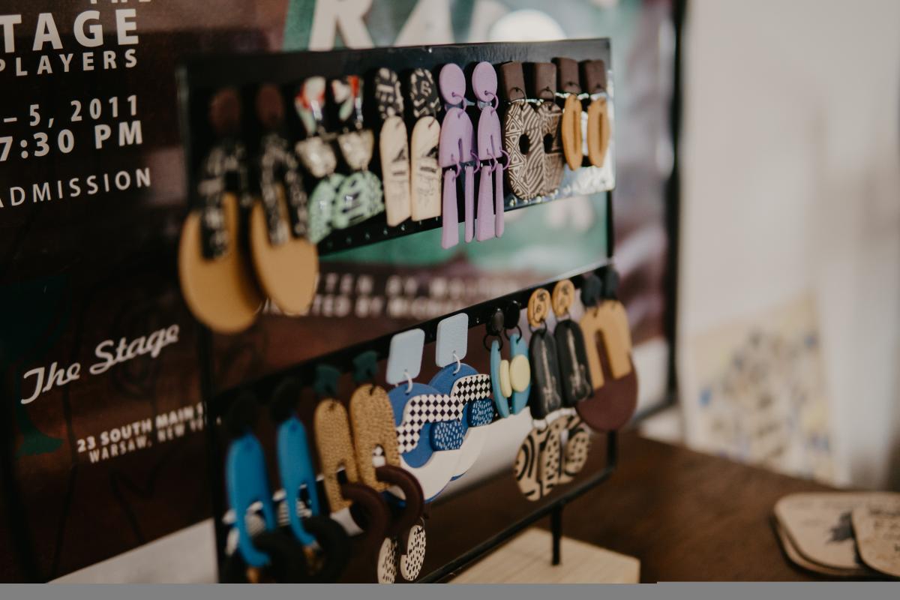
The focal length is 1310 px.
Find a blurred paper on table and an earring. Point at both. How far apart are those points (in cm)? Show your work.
Blurred paper on table: at (761, 392), depth ≈ 104.2 cm
Earring: at (220, 230), depth ≈ 44.6 cm
Offset in the image plane ≈ 34.1 cm
Depth offset = 104.2 - 44.6 = 59.6 cm
Total distance = √(offset in the image plane² + depth offset²) = √(34.1² + 59.6²) = 68.7 cm
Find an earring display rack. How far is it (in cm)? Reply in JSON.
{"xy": [372, 233], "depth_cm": 50.7}
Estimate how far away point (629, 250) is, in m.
0.92
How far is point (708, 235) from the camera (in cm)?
100.9
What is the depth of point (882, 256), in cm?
118.7
